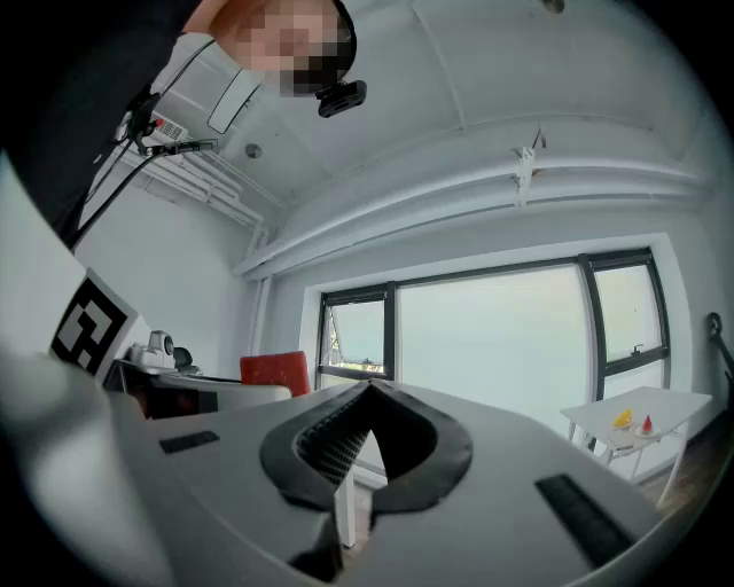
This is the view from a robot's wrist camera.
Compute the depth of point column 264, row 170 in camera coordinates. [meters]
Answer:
1.829
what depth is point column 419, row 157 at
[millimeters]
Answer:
1366
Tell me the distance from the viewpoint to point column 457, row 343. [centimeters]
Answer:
126.8
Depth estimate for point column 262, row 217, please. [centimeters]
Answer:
212.0
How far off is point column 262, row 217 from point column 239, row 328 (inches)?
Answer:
62.2
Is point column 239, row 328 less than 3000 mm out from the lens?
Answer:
Yes
